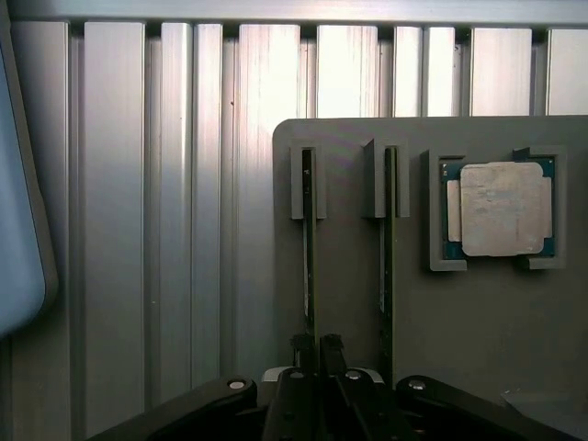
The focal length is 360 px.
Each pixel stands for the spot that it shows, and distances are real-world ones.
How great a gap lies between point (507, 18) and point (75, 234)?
0.822ft

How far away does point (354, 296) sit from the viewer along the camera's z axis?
0.181 meters

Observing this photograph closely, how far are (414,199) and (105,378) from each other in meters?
0.185

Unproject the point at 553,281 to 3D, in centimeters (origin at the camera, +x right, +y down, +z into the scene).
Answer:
(13.2, 2.9, 18.1)

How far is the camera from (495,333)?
182 mm

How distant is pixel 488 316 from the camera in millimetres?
181

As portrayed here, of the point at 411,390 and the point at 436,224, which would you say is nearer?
the point at 411,390

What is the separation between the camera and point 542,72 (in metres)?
0.187

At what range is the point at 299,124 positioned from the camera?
181 millimetres

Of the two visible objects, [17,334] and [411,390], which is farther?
[17,334]

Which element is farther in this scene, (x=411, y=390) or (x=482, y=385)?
(x=482, y=385)

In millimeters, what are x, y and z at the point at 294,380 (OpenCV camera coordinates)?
(0, 45, 103)

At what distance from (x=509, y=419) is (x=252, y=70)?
0.177 meters

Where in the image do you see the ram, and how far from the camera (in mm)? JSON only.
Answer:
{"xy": [310, 248], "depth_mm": 168}

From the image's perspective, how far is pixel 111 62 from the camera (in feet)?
0.607

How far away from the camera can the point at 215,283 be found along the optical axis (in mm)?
188

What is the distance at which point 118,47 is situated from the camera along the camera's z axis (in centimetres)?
18.5

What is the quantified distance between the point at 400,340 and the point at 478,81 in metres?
0.139
